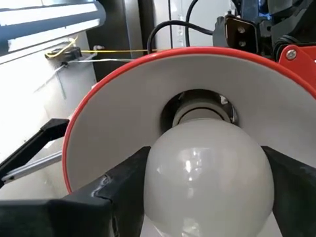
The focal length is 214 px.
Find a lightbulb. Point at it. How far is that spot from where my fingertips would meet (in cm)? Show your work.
Where the fingertips would meet: pixel (207, 154), depth: about 10.9 cm
Lightbulb: pixel (202, 172), depth: about 8.2 cm
Ahead = object depth - fingertip depth = 8.2 - 10.9 = -2.7 cm
Right of the fingertips: about -0.4 cm
Down from the fingertips: about 0.2 cm
Straight-line distance = sqrt(ahead^2 + right^2 + down^2) = sqrt((-2.7)^2 + (-0.4)^2 + 0.2^2) = 2.7 cm
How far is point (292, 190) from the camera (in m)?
0.076
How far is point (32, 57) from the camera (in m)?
2.244
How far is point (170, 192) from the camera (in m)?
0.082
